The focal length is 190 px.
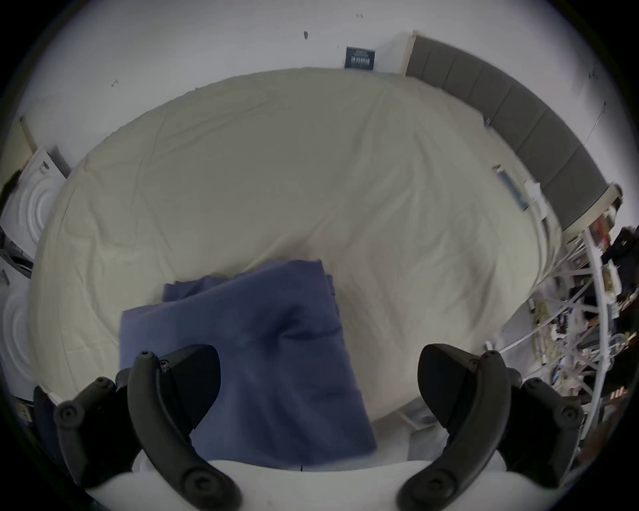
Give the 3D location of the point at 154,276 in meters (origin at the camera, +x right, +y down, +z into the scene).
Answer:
(-0.210, 0.026, 0.181)

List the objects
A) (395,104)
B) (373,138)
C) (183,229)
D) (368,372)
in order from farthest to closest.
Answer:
(395,104) → (373,138) → (183,229) → (368,372)

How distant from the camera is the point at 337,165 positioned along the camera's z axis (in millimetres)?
273

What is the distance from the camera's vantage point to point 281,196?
0.239 m

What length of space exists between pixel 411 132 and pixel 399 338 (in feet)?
1.437

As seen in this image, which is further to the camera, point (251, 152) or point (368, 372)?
point (251, 152)

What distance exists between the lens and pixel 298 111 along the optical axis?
0.359m

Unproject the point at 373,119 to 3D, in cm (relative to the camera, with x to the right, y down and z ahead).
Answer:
(12.7, -32.5, 36.0)

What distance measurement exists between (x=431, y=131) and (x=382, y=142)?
214mm

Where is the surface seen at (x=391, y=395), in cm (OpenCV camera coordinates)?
(8.6, 16.7, 17.7)

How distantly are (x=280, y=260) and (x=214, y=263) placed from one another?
3.04 inches

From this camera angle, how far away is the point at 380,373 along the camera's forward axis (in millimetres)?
183

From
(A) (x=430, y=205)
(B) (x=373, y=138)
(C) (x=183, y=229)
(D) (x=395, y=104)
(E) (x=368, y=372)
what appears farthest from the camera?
(D) (x=395, y=104)

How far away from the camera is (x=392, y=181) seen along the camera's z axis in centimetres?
26.9

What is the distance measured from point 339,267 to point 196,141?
0.399 metres

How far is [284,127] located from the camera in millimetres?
319

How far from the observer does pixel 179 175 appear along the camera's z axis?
25.2 centimetres

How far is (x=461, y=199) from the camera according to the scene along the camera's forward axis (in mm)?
278

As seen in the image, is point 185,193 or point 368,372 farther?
point 185,193

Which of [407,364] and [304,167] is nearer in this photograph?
[407,364]

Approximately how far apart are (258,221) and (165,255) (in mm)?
135

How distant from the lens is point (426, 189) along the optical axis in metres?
0.273

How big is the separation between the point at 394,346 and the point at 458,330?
0.329 ft
